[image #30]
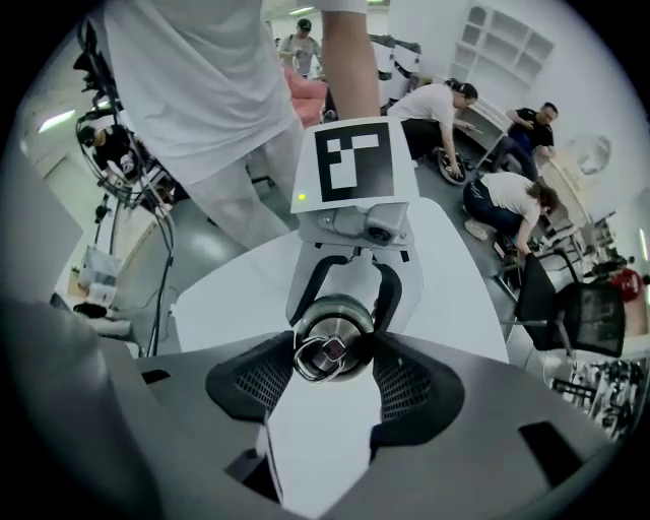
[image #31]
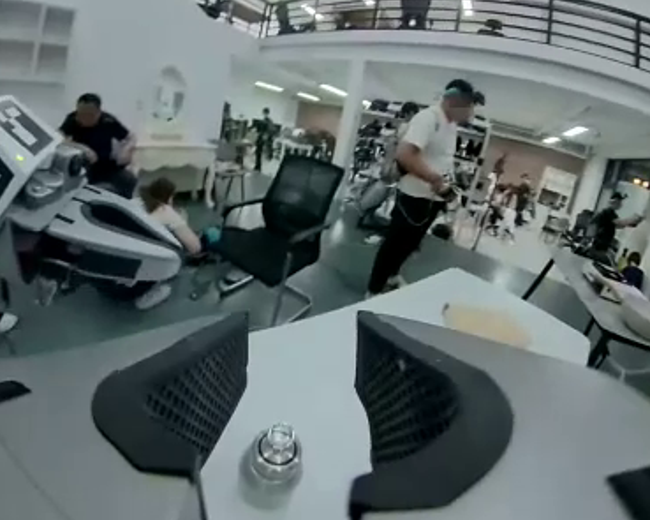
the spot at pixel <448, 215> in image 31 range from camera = 149.9in
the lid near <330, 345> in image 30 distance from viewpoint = 3.5in
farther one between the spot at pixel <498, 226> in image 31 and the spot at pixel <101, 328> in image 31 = The spot at pixel <498, 226> in image 31
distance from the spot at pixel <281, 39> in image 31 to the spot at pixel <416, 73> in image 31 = 105.5in
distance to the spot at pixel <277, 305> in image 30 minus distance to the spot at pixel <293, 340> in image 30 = 5.3in
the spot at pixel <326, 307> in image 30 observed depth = 4.0in
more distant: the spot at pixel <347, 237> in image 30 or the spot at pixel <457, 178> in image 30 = The spot at pixel <457, 178> in image 30
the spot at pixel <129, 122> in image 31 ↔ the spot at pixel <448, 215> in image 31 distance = 167.7in
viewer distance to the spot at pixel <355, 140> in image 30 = 3.0in
